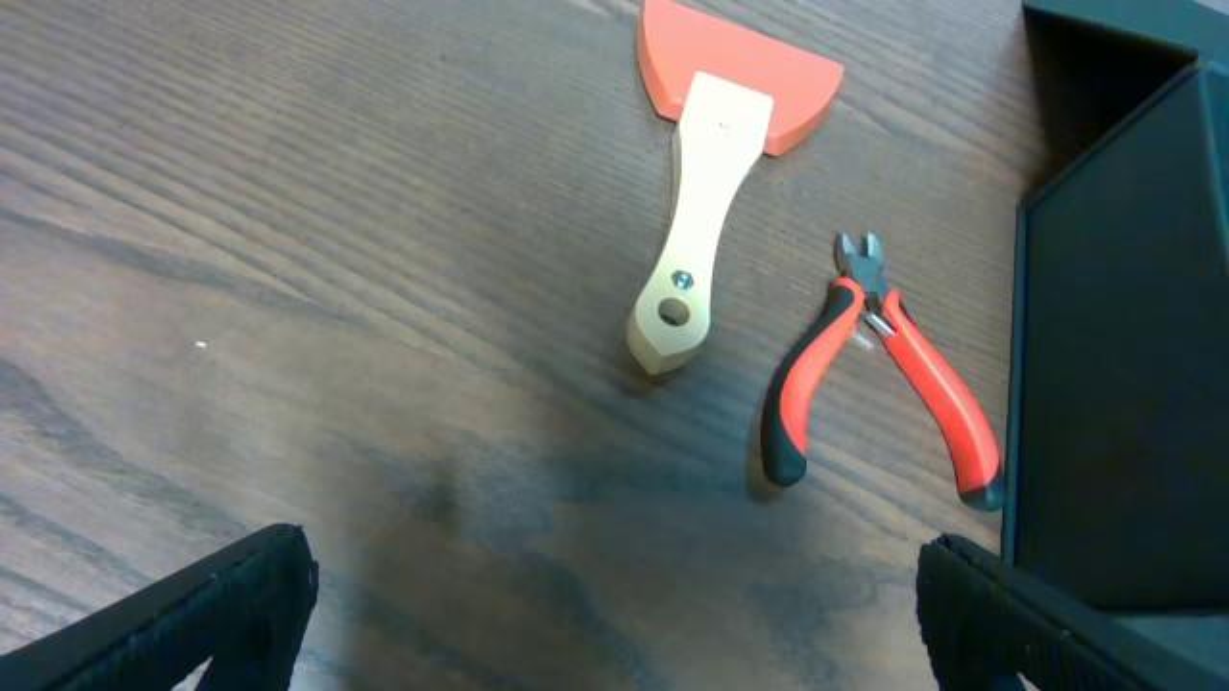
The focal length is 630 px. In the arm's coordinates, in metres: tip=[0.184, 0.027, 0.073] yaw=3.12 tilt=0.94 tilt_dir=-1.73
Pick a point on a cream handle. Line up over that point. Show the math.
Cream handle: pixel (726, 112)
Going straight down, the gripper lands at: (557, 611)
Error right in the image ≈ 0.054 m
Error up in the image ≈ 0.179 m
Image right, in the arm's axes = (cos(yaw), sin(yaw)) = (cos(3.12), sin(3.12)) = (-1.000, 0.022)
Image up, in the arm's axes = (-sin(yaw), cos(yaw)) = (-0.022, -1.000)
Move = error right × image right + error up × image up = 0.054 × (-1.000, 0.022) + 0.179 × (-0.022, -1.000) = (-0.058, -0.178) m
Goal = tip + move = (0.184, 0.027) + (-0.058, -0.178) = (0.126, -0.151) m
Distance to move = √((-0.058)² + (-0.178)²) = 0.187 m
Already lined up (within 0.02 m)? 0.187 ≥ 0.02, so no
